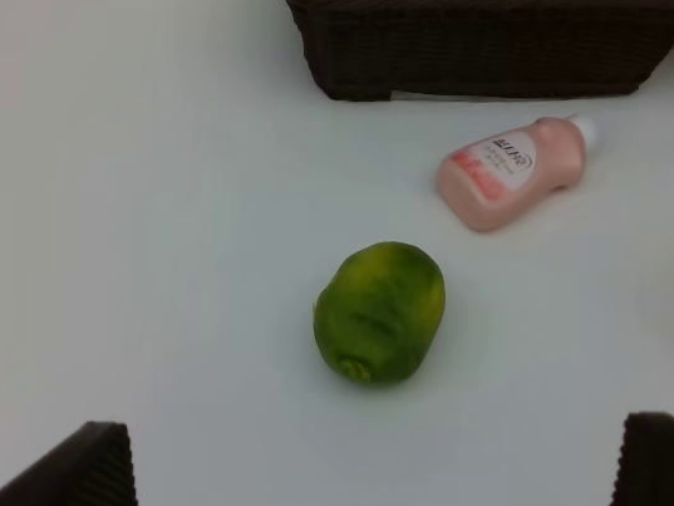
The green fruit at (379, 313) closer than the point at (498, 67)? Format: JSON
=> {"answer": true}
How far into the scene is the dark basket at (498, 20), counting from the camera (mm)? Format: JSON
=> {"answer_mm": 443}
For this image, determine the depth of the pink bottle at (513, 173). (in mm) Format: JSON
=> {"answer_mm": 433}
